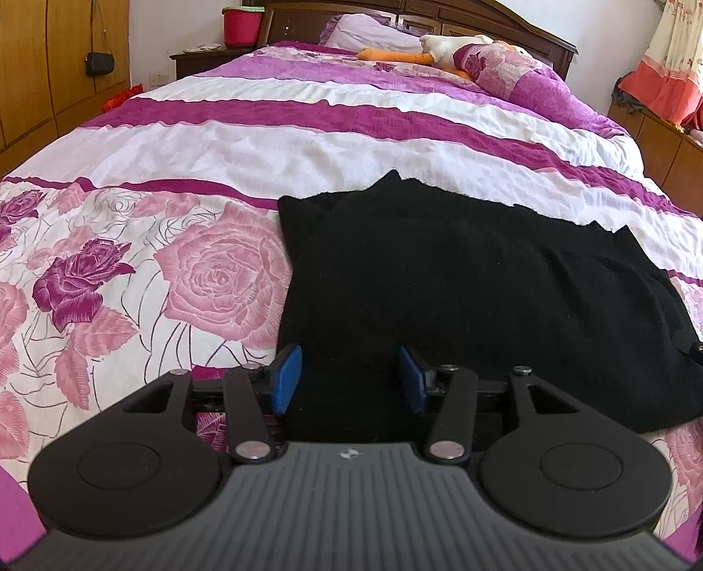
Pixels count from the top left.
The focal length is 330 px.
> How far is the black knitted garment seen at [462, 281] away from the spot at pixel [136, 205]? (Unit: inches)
10.8
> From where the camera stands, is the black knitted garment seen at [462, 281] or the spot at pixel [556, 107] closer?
black knitted garment seen at [462, 281]
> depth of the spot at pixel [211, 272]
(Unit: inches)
7.8
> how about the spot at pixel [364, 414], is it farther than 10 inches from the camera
No.
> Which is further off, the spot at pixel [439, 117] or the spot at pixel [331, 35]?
spot at pixel [331, 35]
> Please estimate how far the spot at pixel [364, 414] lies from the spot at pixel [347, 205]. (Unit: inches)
6.6
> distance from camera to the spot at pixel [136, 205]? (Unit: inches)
9.7
